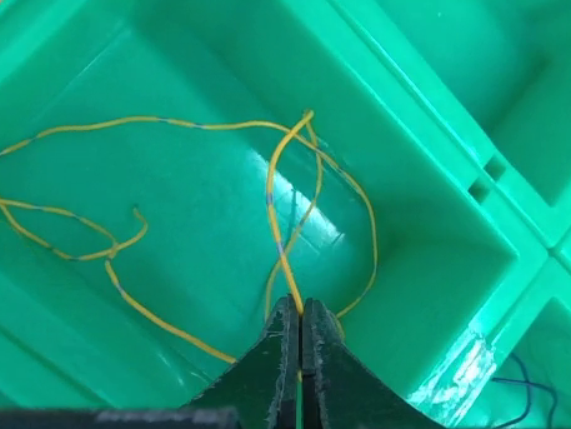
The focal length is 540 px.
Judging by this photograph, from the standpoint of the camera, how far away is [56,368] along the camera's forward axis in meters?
0.132

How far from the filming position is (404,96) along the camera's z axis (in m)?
0.157

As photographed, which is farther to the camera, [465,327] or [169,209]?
[169,209]

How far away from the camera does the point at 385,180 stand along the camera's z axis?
192 mm

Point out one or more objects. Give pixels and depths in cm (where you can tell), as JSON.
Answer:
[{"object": "green tray", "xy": [516, 211], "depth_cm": 16.8}, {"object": "yellow cable", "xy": [129, 121]}]

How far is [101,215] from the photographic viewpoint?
0.208 m

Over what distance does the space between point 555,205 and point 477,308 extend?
43 mm

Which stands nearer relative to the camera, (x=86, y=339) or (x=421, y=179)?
(x=86, y=339)

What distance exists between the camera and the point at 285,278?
0.225 meters

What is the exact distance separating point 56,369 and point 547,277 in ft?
0.485

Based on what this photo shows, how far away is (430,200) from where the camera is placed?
0.177 meters

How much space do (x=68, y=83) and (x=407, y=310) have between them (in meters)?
0.149

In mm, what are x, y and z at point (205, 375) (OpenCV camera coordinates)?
(-32, 65, 214)

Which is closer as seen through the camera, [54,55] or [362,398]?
[362,398]

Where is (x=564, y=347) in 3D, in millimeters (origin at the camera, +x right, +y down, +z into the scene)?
(106, 50, 198)

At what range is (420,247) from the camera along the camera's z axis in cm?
21.2

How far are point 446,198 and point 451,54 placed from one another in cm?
10.9

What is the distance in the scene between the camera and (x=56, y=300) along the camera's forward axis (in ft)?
0.488
